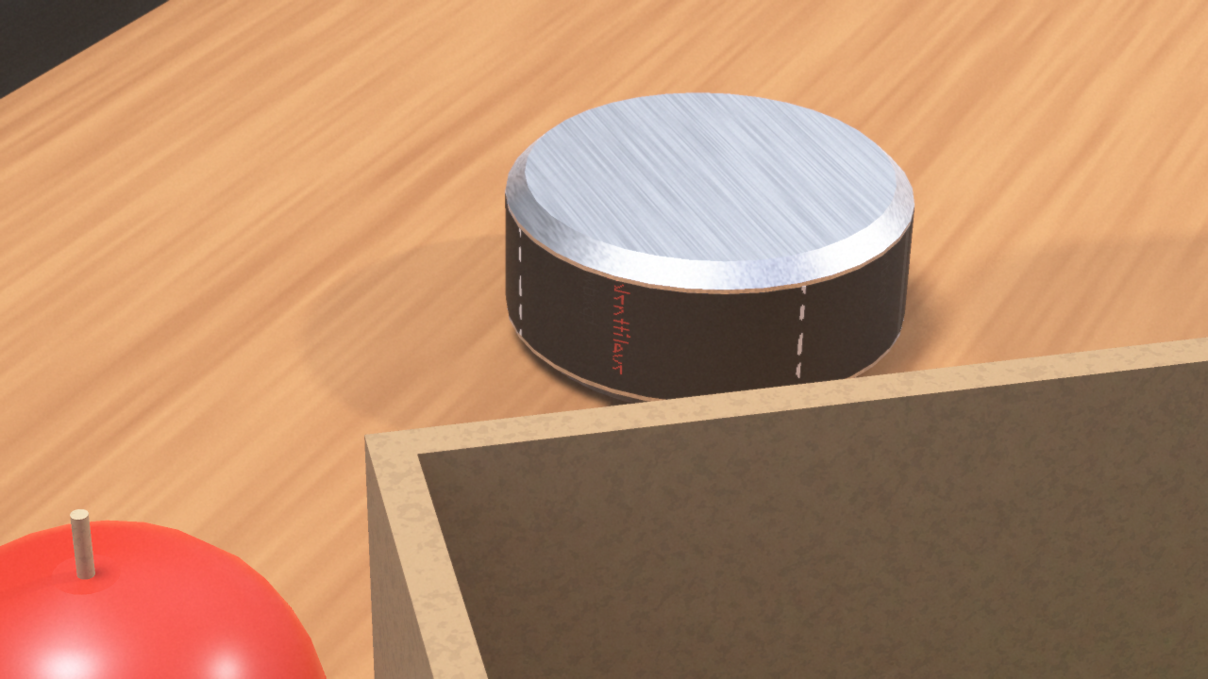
From where this photo was taken, how far away is the can at pixel <706, 247> in centimetres? Leave out the unit.

47.8

Pick the nearer of the surface at <725, 308> and the surface at <203, 148>.

surface at <725, 308>

How far does the surface at <608, 563> lie from the point of view of this shot in centimetres? Leave out the unit.

27.4

